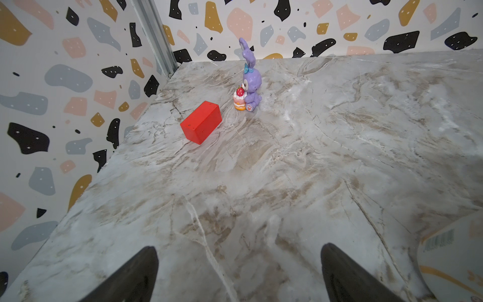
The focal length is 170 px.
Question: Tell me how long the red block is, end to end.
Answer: 6.4 cm.

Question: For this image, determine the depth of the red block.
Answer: 23.3 cm.

